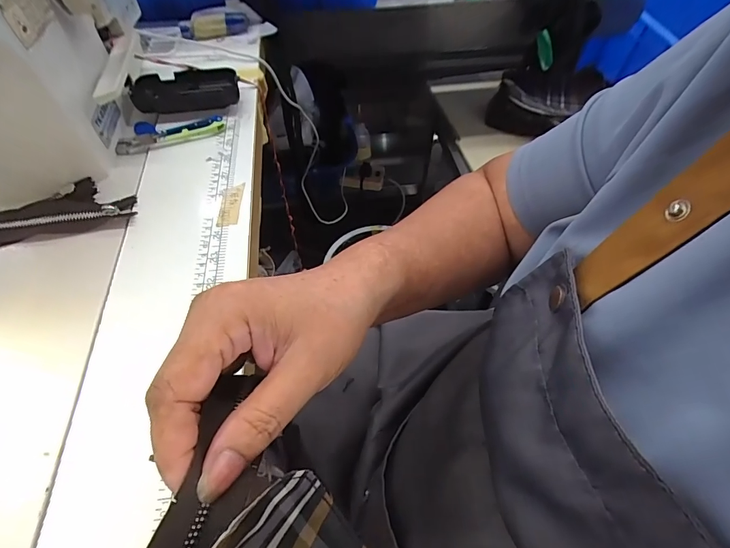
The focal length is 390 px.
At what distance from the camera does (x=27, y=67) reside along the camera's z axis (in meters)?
0.29

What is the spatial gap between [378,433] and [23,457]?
0.27m

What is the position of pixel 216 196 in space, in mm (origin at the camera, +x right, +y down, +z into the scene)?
(-138, -72, 365)

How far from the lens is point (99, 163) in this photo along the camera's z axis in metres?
0.37

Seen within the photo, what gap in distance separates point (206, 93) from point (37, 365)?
0.32 meters

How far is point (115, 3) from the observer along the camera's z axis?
395mm

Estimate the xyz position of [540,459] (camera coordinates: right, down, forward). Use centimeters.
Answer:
(8.8, 9.3, 19.5)

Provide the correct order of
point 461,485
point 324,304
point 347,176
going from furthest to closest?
point 347,176, point 461,485, point 324,304

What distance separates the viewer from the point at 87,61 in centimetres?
35.7

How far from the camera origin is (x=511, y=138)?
84.0 cm

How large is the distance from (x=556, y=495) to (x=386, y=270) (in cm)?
13.8

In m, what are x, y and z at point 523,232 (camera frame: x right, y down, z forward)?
(0.125, -0.032, 0.308)

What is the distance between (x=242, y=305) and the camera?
16.3cm

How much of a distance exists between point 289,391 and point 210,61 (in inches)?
20.05

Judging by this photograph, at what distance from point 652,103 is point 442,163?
0.85 m

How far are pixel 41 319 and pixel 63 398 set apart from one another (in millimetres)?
73

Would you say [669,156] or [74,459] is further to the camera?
[74,459]

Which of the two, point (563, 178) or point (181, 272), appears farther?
point (181, 272)

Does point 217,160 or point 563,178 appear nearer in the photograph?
point 563,178

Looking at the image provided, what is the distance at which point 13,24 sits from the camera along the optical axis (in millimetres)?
275

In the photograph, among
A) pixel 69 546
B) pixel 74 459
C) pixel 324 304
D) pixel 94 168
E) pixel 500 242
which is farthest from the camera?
pixel 94 168

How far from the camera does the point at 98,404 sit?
0.838 ft

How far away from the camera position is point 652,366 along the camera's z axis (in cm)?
18.1
